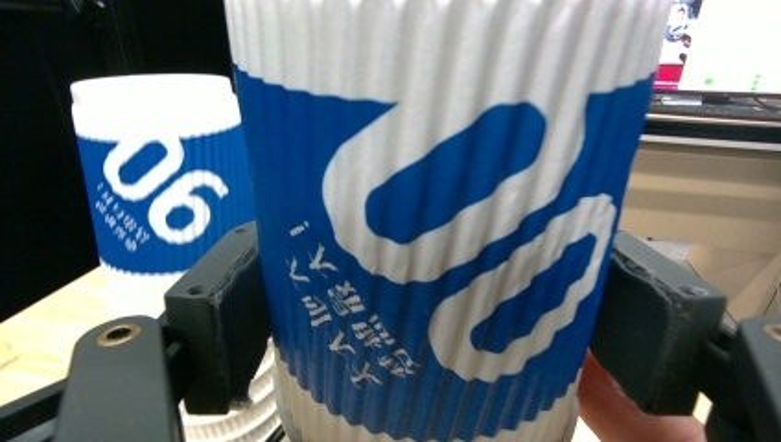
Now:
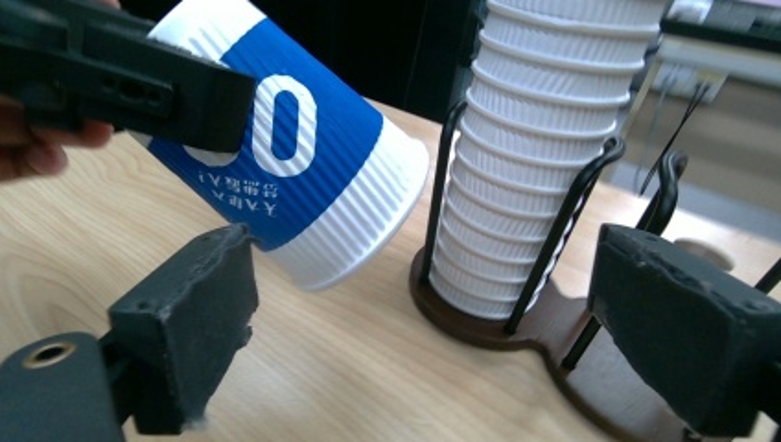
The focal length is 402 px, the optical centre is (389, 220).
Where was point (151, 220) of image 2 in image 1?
out of view
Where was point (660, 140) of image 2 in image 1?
hidden
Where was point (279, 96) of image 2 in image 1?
moved
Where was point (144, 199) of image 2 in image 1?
out of view
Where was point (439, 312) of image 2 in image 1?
out of view
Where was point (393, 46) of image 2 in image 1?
hidden
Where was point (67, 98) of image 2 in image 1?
moved
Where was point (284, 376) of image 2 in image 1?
out of view
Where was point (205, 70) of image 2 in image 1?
moved
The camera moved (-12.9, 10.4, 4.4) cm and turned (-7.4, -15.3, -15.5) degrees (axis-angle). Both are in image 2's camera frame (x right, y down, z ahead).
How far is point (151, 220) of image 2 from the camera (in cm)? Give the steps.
Same point in image 1: out of view, so can't triangulate
Depth by eye ≈ 31.4 cm
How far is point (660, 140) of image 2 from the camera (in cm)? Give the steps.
Same point in image 1: hidden, so can't triangulate
Depth by eye ≈ 131.4 cm
